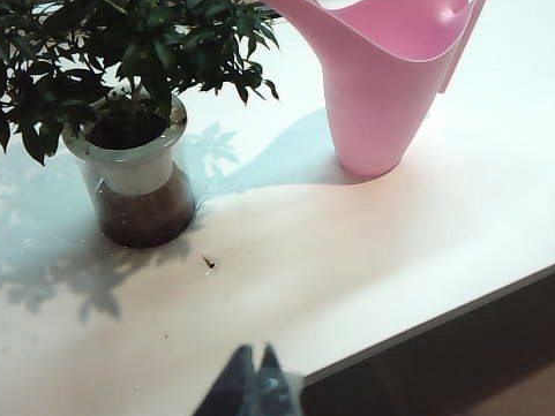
L/R offset to the plant from the tips in inches?
Answer:
4.2 in left
Give me the range from the camera to the plant. Answer in inches.
Answer:
14.0 in
